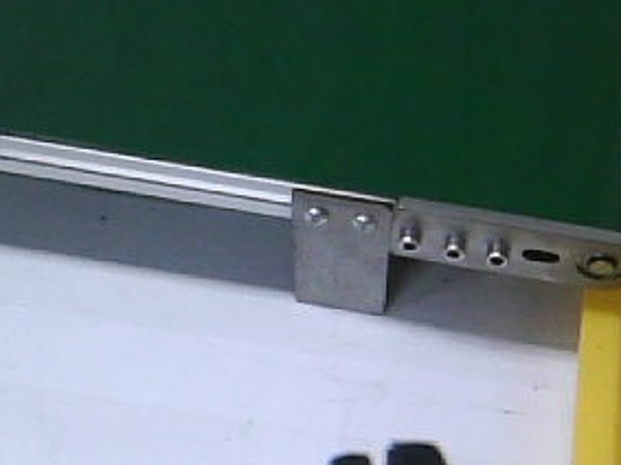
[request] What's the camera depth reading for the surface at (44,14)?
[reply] Maybe 384 mm.
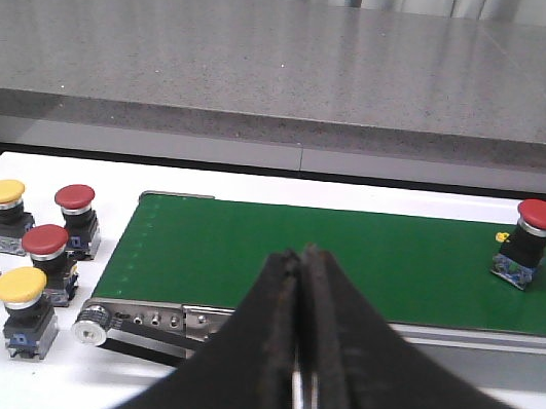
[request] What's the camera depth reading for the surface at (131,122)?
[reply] Maybe 678 mm.
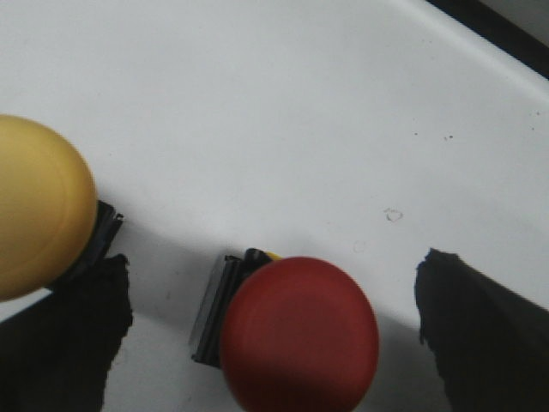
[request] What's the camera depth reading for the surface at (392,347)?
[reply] Maybe 184 mm.
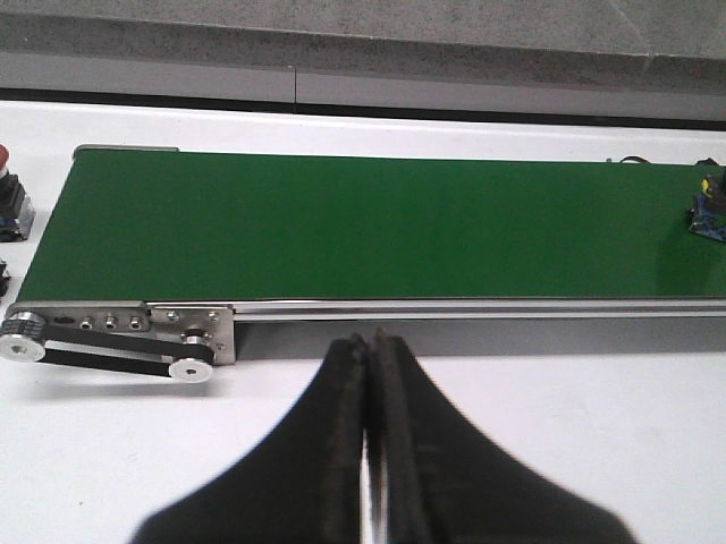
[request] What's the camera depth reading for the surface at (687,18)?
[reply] Maybe 658 mm.
